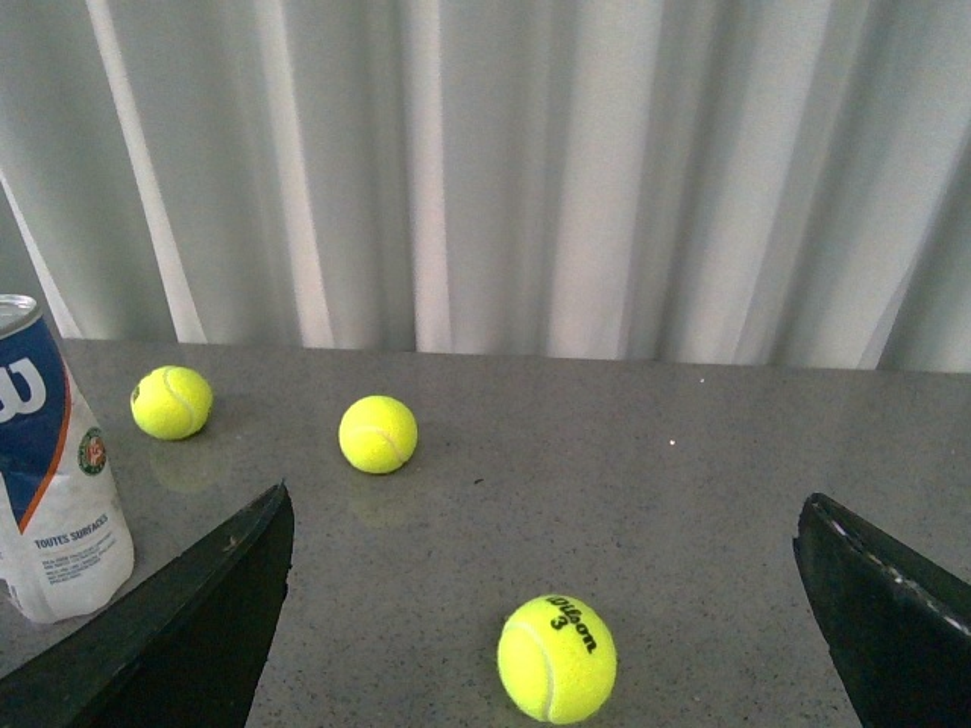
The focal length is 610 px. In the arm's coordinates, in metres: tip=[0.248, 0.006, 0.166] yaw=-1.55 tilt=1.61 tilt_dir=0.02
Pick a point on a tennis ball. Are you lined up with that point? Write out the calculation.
Tennis ball: at (557, 660)
Going straight down, the gripper lands: below the picture
Error right in the picture ≈ 0.025 m
Error up in the picture ≈ 0.130 m
Picture right, in the arm's axes = (cos(yaw), sin(yaw)) = (cos(-1.55), sin(-1.55)) = (0.021, -1.000)
Picture up, in the arm's axes = (-sin(yaw), cos(yaw)) = (1.000, 0.021)
Move = error right × picture right + error up × picture up = 0.025 × (0.021, -1.000) + 0.130 × (1.000, 0.021) = (0.131, -0.022) m
Goal = tip + move = (0.248, 0.006) + (0.131, -0.022) = (0.379, -0.016) m
Distance to move = √(0.131² + (-0.022)²) = 0.133 m
Lined up (within 0.02 m)? 0.133 ≥ 0.02, so no
